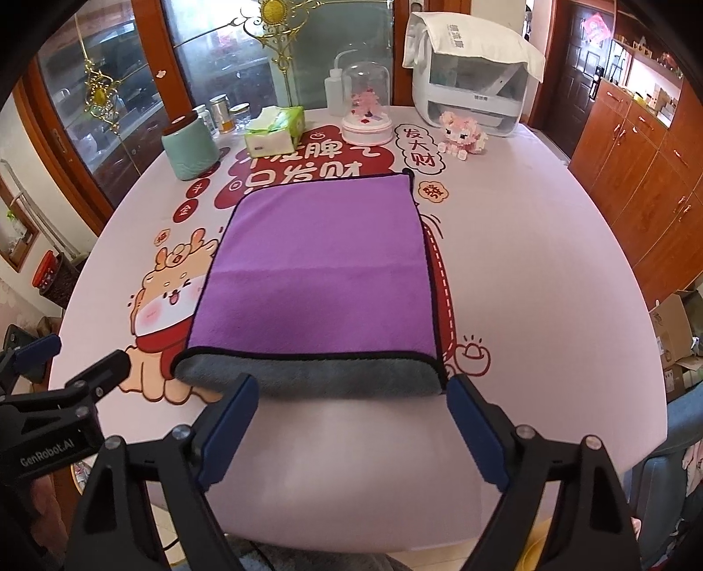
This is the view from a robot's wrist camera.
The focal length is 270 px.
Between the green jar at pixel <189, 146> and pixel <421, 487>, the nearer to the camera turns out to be pixel <421, 487>.
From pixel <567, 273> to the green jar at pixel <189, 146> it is 71 centimetres.
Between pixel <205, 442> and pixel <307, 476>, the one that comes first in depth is pixel <205, 442>.
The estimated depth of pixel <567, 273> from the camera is 30 centimetres.
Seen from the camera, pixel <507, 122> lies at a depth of 46 centimetres.
